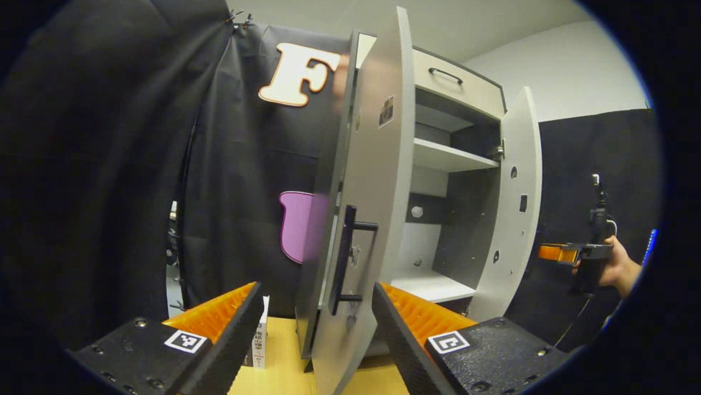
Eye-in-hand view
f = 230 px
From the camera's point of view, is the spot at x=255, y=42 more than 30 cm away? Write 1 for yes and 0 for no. 1
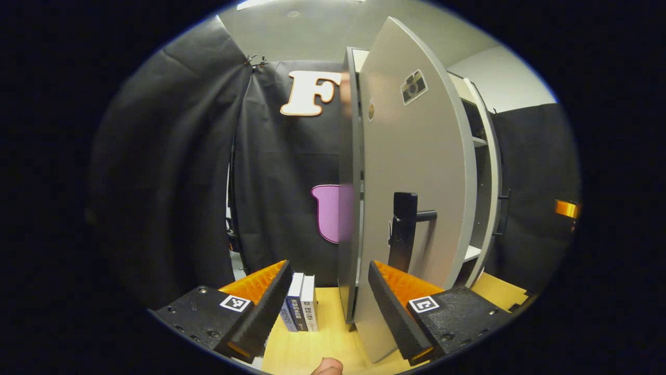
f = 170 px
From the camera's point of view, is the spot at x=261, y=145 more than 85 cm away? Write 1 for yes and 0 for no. 0
